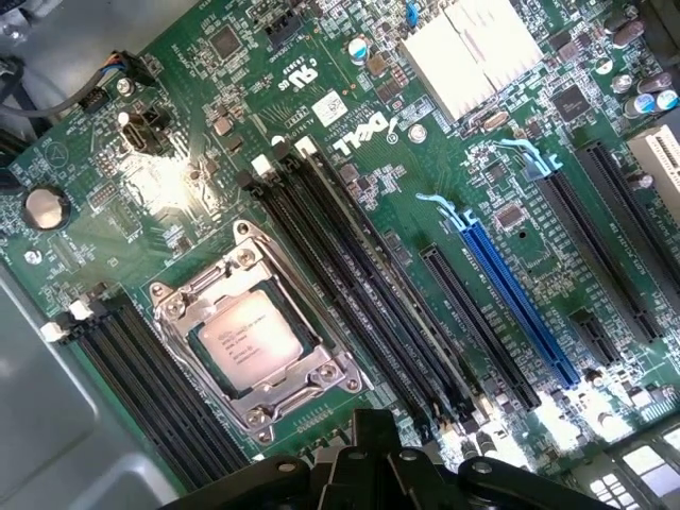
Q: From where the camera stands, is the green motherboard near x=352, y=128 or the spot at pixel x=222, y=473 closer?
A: The green motherboard near x=352, y=128.
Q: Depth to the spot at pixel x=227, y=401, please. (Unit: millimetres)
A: 216 mm.
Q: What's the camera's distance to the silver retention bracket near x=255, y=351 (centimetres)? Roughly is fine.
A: 21 cm.
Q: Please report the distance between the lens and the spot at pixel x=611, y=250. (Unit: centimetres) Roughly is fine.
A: 19 cm.
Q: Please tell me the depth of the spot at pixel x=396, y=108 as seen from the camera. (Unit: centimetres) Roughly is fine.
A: 19 cm.
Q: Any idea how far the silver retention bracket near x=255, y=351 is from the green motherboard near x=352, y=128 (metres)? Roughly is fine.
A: 0.12 m.
